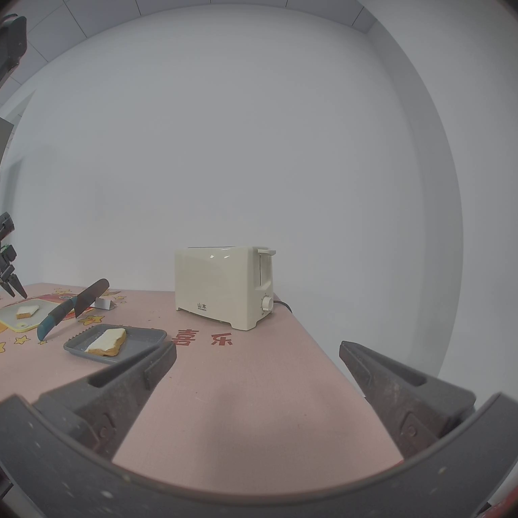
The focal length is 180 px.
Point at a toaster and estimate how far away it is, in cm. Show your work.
Position in the image: (226, 285)
Opposite edges: (225, 247), (225, 321)
Size in the image = 321 - 247 = 74 px
Actual size ≈ 14.9 cm
Depth = focal length × actual size / size in the image = 180 × 14.9 / 74 = 36.2 cm
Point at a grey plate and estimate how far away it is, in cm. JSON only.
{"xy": [141, 339], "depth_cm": 25.5}
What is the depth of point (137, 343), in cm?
23.8
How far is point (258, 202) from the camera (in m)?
0.64
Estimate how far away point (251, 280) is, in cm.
32.8
